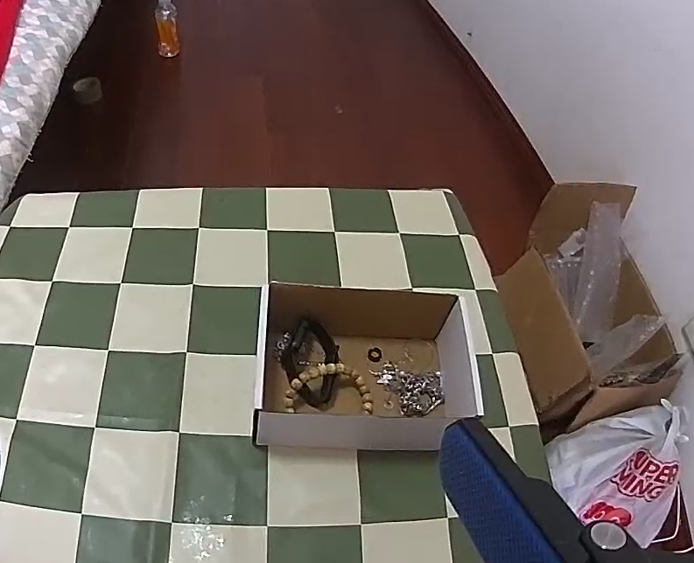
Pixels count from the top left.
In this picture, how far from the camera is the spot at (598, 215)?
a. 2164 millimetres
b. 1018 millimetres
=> b
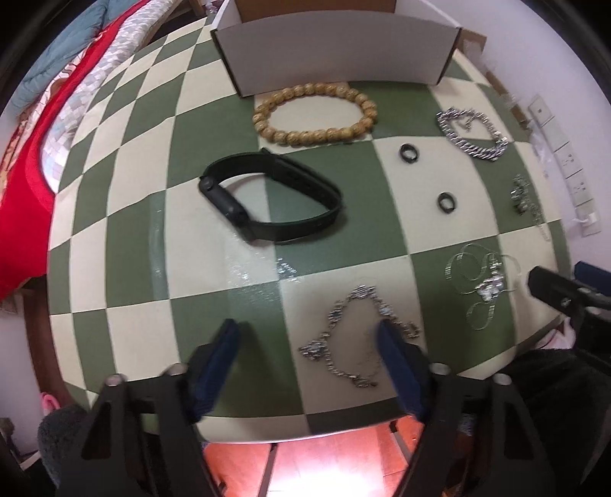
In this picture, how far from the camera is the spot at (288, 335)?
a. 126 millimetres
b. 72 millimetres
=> a
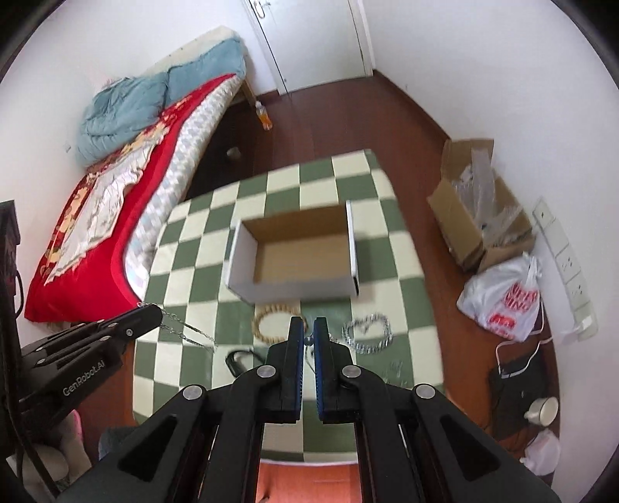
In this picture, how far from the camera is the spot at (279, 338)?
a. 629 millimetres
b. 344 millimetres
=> b
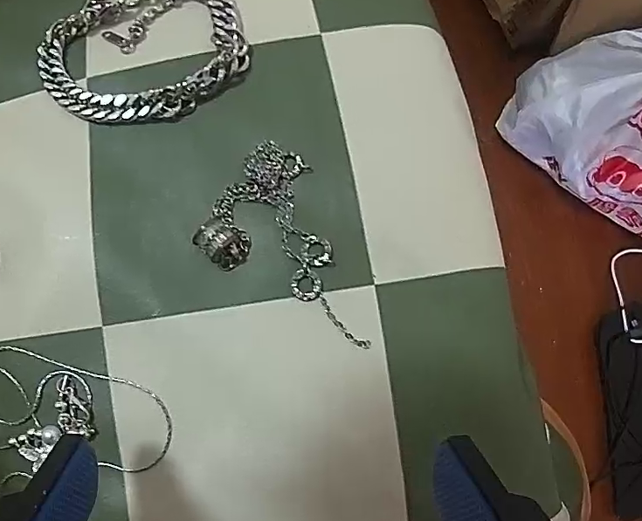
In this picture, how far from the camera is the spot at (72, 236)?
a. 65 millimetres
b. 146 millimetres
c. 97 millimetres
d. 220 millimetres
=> b
